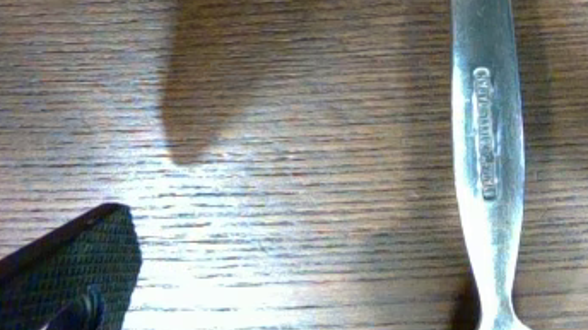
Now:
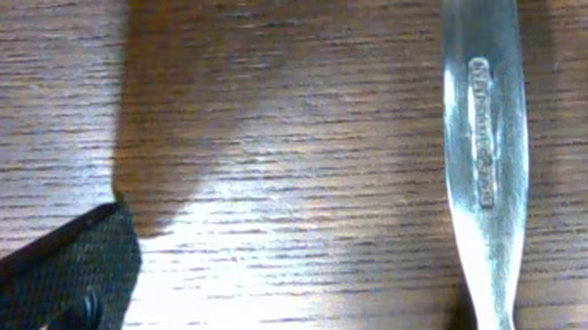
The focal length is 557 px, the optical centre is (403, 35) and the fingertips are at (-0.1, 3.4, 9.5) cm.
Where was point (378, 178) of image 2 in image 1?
[393, 174]
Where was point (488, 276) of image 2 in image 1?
[490, 260]
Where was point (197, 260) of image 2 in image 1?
[229, 250]
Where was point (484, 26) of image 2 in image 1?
[486, 40]
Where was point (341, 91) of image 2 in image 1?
[362, 97]
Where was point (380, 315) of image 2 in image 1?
[392, 303]
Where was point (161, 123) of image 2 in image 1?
[205, 125]
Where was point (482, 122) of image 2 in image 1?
[485, 123]
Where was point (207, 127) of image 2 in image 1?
[245, 128]
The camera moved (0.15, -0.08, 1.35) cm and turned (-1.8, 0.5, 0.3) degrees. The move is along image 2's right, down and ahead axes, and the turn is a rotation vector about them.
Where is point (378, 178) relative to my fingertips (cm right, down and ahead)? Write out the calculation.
Match in image 1: (393, 174)
Lens distortion: small
With the camera's turn undone = (393, 174) rotated by (1.8, -0.5, -0.3) degrees = (389, 156)
Shift in y = 156 - 178 = -22 px
Pixels from centre = 156 - 35 = 121 px
Depth = (focal length * move down - pixels from centre * move ahead) / shift = (557 * (-0.08) - 121 * 1.35) / (-22) = (-44.56 - 163.35) / (-22) = -207.91 / (-22) = 9.5 cm
Right of the camera = (x - centre x) * depth / focal length = (378 - 403) * 9.5 / 557 = -0.4 cm
Down from the camera = (y - centre y) * depth / focal length = (178 - 35) * 9.5 / 557 = 2.4 cm
From the fingertips = (right, down, depth) - fingertips = (-0.4, 2.4, 9.5) - (-0.1, 3.4, 9.5) = (-0.3, -1.0, 0.0) cm
Would closing now pinch that exact spot? yes
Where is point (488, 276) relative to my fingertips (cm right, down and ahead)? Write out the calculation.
Match in image 1: (490, 260)
Lens distortion: small
With the camera's turn undone = (490, 260) rotated by (1.8, -0.5, -0.3) degrees = (485, 239)
Shift in y = 239 - 276 = -37 px
Pixels from centre = 239 - 35 = 204 px
Depth = (focal length * move down - pixels from centre * move ahead) / shift = (557 * (-0.08) - 204 * 1.35) / (-37) = (-44.56 - 275.4) / (-37) = -319.96 / (-37) = 8.6 cm
Right of the camera = (x - centre x) * depth / focal length = (488 - 403) * 8.6 / 557 = 1.3 cm
Down from the camera = (y - centre y) * depth / focal length = (276 - 35) * 8.6 / 557 = 3.7 cm
From the fingertips = (right, down, depth) - fingertips = (1.3, 3.7, 8.6) - (-0.1, 3.4, 9.5) = (1.4, 0.3, -0.9) cm
Would closing now pinch that exact spot? yes
